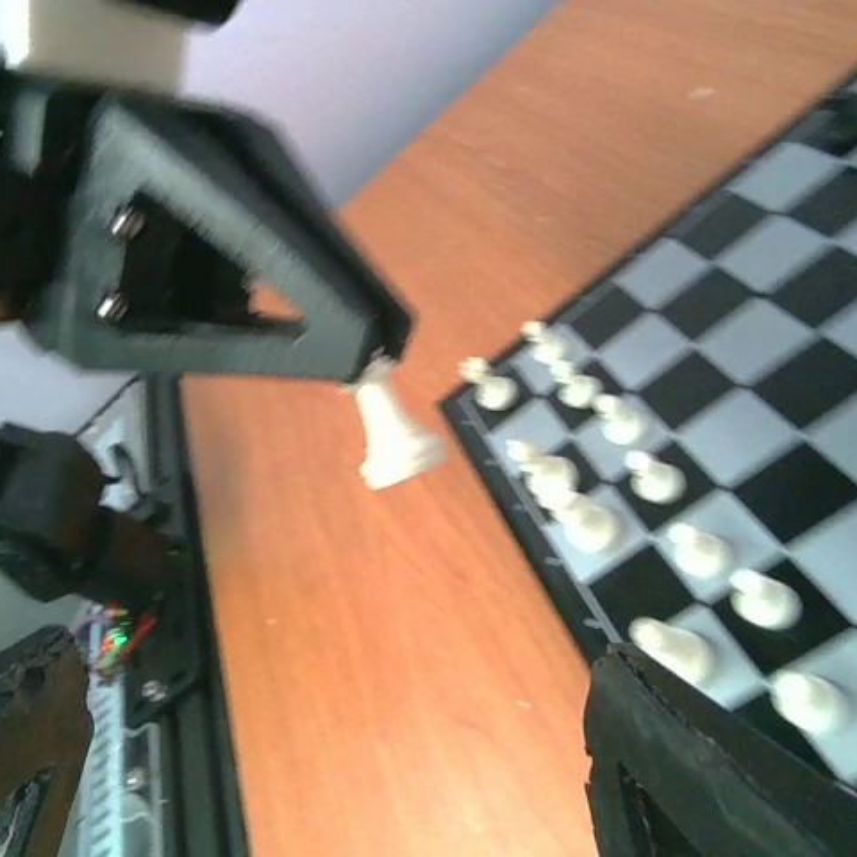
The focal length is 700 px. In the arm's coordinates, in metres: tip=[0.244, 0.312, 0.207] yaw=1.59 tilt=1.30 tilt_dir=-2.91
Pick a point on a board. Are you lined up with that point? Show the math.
Board: at (748, 329)
Spot straight below the gripper: below the image
Error right in the image: about 0.074 m
Error up in the image: about 0.180 m
Image right, in the arm's axes = (cos(yaw), sin(yaw)) = (cos(1.59), sin(1.59)) = (-0.019, 1.000)
Image up, in the arm's axes = (-sin(yaw), cos(yaw)) = (-1.000, -0.019)
Move = error right * image right + error up * image up = 0.074 * (-0.019, 1.000) + 0.180 * (-1.000, -0.019) = (-0.181, 0.071) m
New position = tip + move = (0.244, 0.312) + (-0.181, 0.071) = (0.063, 0.383) m
Distance to move = sqrt((-0.181)^2 + 0.071^2) = 0.194 m
Lined up (within 0.02 m)? 0.194 >= 0.02, so no
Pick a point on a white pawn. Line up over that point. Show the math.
White pawn: at (499, 391)
Spot straight below the gripper: below the image
Error right in the image: about -0.033 m
Error up in the image: about 0.207 m
Image right, in the arm's axes = (cos(yaw), sin(yaw)) = (cos(1.59), sin(1.59)) = (-0.019, 1.000)
Image up, in the arm's axes = (-sin(yaw), cos(yaw)) = (-1.000, -0.019)
Move = error right * image right + error up * image up = -0.033 * (-0.019, 1.000) + 0.207 * (-1.000, -0.019) = (-0.206, -0.037) m
New position = tip + move = (0.244, 0.312) + (-0.206, -0.037) = (0.038, 0.275) m
Distance to move = sqrt((-0.206)^2 + (-0.037)^2) = 0.209 m
Lined up before the move (within 0.02 m)? 0.209 >= 0.02, so no
